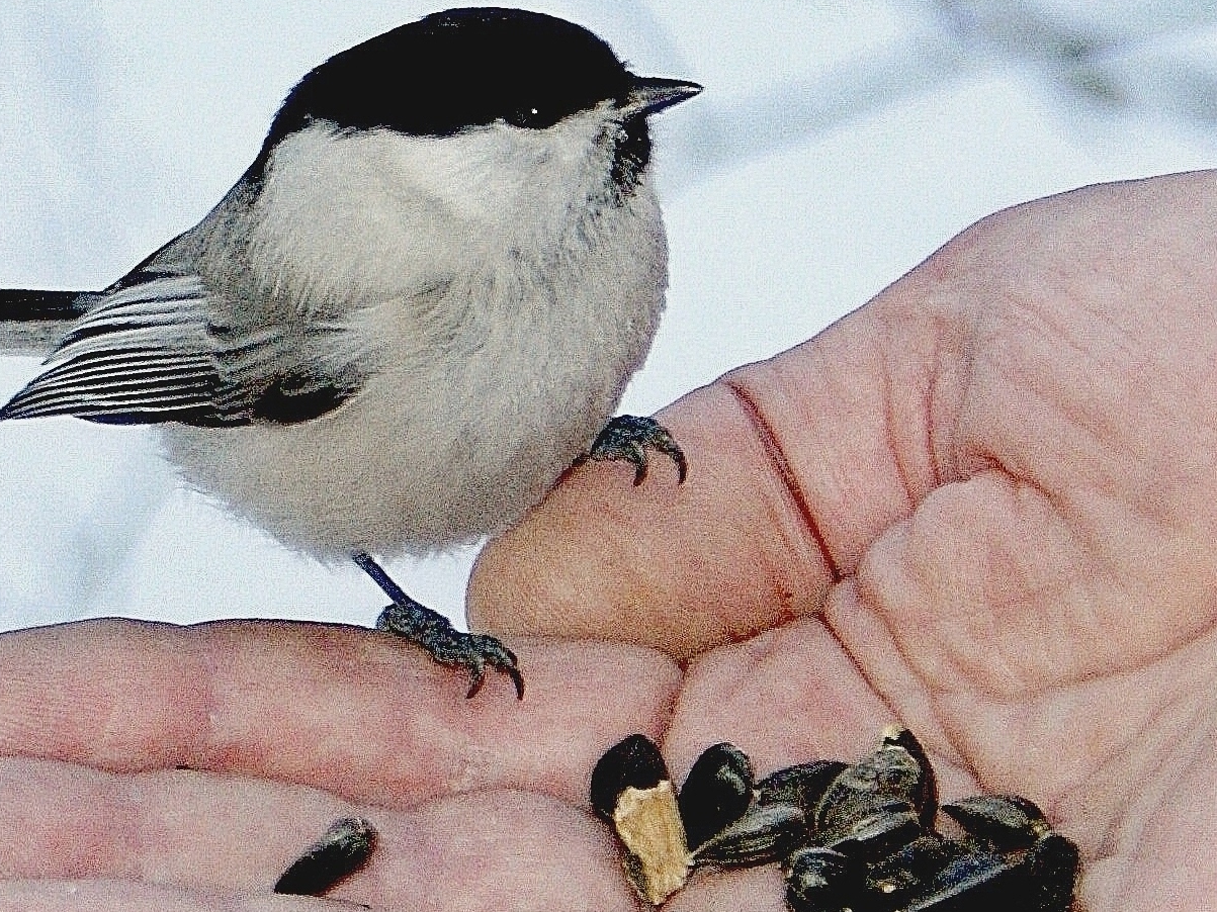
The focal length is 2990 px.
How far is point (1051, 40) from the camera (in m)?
0.394
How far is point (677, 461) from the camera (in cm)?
31.7
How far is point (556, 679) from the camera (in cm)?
29.6
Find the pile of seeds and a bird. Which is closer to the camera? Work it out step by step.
Pile of seeds: at (832, 868), depth ≈ 25.9 cm
Bird: at (369, 306), depth ≈ 29.8 cm
Comparison: 25.9 < 29.8
Answer: pile of seeds
